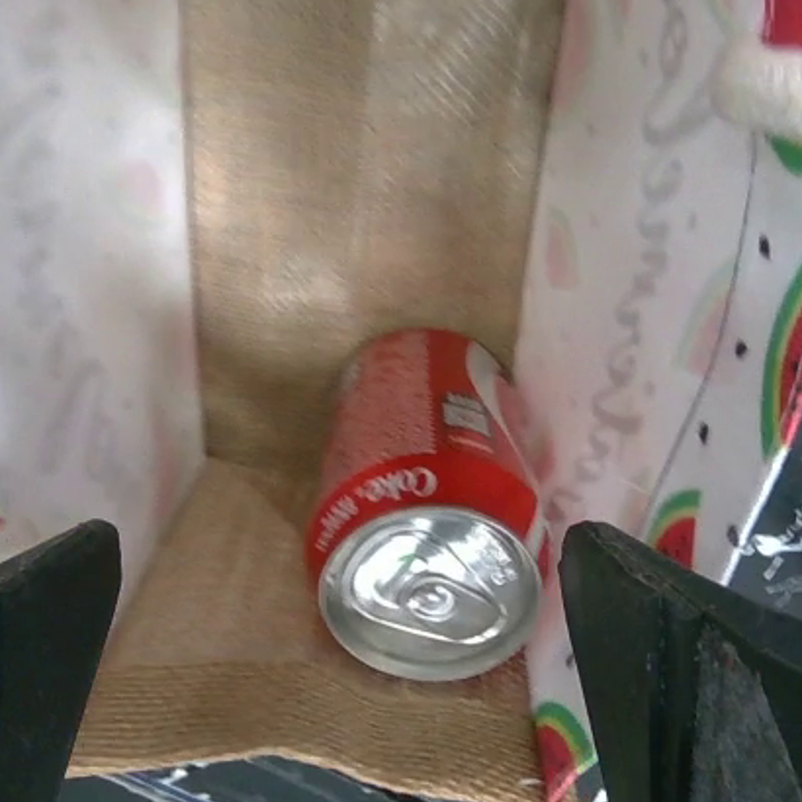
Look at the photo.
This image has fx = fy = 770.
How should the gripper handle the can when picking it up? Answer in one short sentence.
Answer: Grip it gently around its sides so the thin metal doesn't dent, and keep clear of the pull tab.
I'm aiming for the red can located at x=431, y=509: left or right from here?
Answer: right
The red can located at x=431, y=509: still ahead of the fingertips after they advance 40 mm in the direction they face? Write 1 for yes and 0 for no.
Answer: 0
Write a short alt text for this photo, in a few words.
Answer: Red Coke can lying on brown woven fabric
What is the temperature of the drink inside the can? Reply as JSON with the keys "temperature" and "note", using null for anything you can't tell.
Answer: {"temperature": null, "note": "The photo can't show how warm or cold the drink is."}
